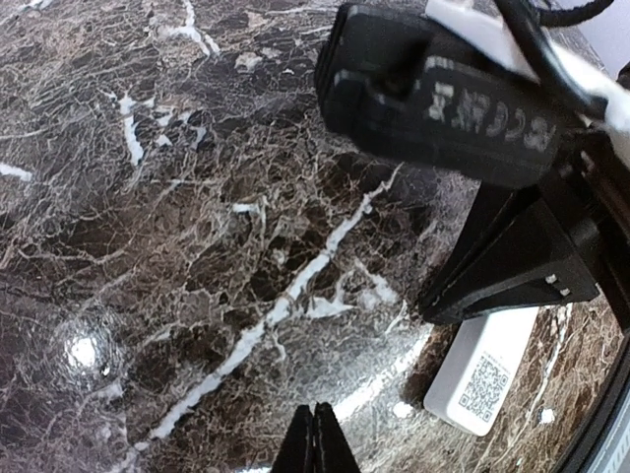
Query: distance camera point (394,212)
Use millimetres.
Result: Close to 163 mm.
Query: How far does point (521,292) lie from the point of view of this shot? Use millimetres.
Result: The camera is 123 mm from point (521,292).
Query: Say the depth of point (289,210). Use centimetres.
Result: Looks like 14.8 cm.
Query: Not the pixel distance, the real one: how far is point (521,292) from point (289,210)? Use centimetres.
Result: It's about 10.8 cm.
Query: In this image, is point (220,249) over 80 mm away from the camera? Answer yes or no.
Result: Yes
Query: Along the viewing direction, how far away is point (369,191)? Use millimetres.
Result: I'd estimate 162 mm.
